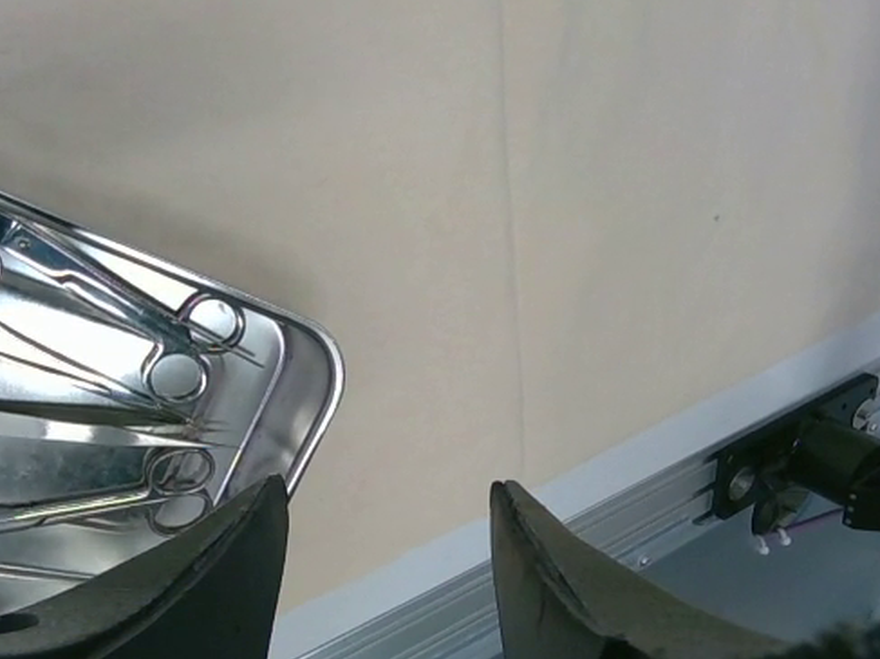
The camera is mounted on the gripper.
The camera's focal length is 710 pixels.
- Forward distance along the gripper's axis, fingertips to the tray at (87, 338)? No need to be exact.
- Around 111 millimeters.
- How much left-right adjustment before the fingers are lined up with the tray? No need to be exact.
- 123 millimeters to the left.
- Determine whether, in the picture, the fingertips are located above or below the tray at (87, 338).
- Below.
